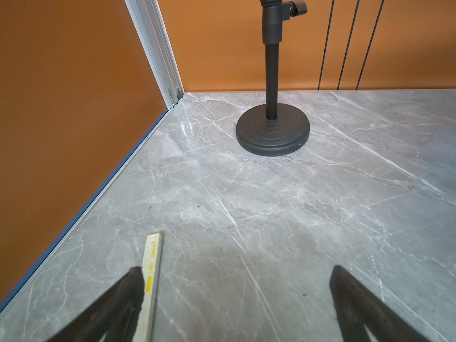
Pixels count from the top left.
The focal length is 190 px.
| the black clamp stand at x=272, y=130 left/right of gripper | Right |
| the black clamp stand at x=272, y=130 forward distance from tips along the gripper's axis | 20.4 cm |
